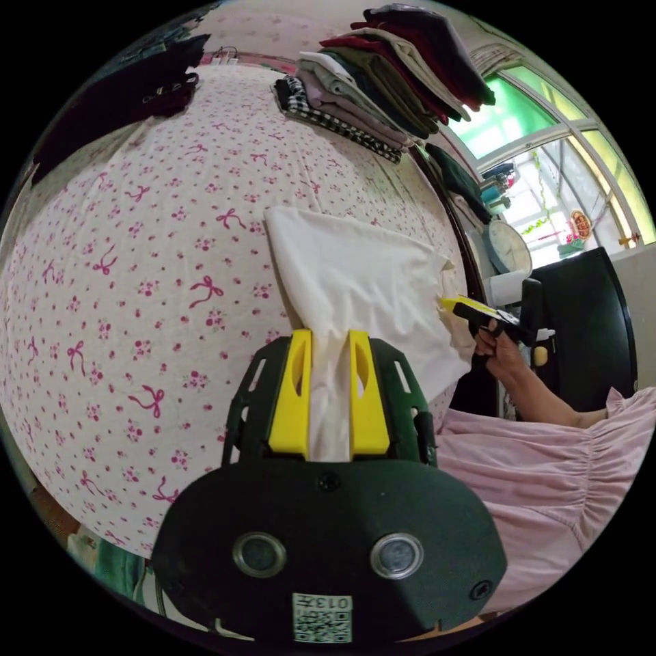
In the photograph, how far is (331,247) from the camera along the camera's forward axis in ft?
0.894

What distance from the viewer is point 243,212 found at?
8.28 inches

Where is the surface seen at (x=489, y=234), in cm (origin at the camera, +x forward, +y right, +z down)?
(76.9, 90.1, -55.4)

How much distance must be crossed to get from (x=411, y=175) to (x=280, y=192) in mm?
610

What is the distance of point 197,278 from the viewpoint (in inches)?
6.84

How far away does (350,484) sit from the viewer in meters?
0.045

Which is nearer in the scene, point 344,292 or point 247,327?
point 247,327

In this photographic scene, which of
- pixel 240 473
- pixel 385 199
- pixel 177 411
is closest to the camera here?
pixel 240 473

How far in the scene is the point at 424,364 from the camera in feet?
1.089

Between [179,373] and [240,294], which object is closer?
[179,373]

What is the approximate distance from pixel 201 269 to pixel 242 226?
0.078 metres

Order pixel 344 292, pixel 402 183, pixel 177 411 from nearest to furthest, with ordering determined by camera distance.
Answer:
pixel 177 411 < pixel 344 292 < pixel 402 183

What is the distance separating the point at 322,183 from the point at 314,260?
18.1 centimetres

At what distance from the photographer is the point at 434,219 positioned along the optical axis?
0.537 meters

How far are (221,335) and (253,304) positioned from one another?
0.160 feet

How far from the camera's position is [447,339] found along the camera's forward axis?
37.2cm

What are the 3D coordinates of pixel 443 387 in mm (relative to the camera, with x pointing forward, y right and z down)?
(359, 242, 116)

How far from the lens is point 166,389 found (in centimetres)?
14.2

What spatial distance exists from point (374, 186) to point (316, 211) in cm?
23.1

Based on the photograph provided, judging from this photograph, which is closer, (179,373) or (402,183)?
(179,373)

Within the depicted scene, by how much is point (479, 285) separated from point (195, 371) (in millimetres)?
853

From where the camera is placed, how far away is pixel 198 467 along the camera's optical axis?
14.0 centimetres

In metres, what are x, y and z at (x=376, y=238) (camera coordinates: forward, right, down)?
(0.320, 0.085, -0.170)
